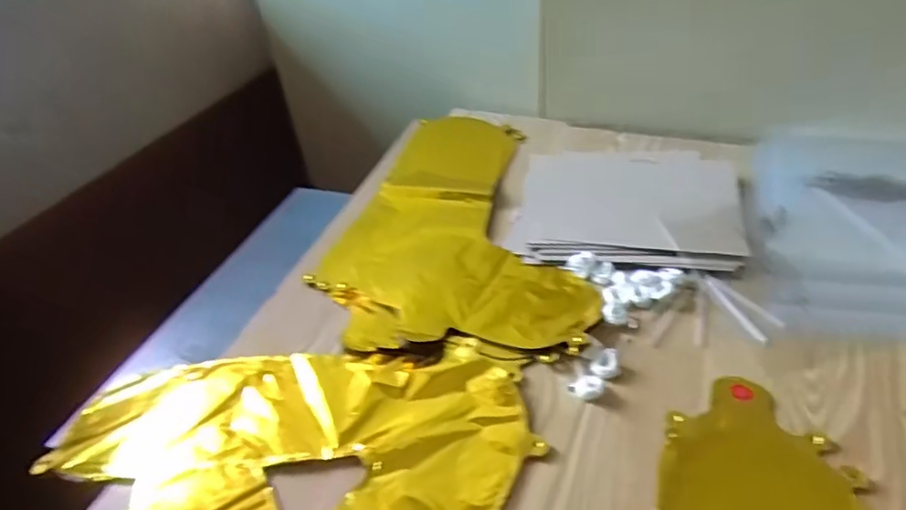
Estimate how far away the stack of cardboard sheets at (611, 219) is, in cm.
62.3
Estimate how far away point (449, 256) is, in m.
0.64
